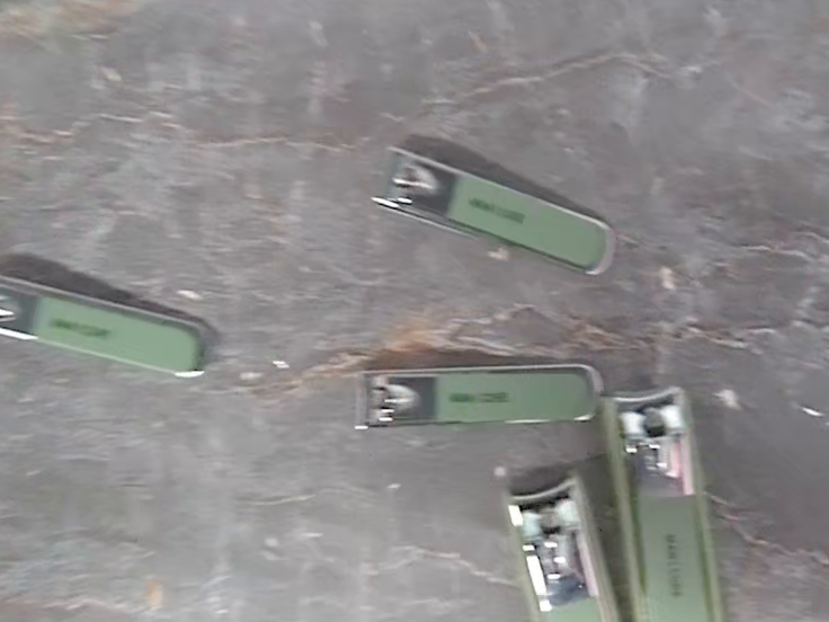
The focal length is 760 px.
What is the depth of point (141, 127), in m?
0.195
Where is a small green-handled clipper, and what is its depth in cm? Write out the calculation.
Pixel: (678, 606)
Edge pixels: (631, 595), (717, 582)
Size in pixels = √((717 − 631)² + (595 − 582)²) = 87 px
Real size ≈ 2.0 cm
Depth = focal length × real size ÷ size in pixels = 760 × 2.0 ÷ 87 = 17.5 cm
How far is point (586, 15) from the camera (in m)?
0.193
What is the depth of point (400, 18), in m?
0.195
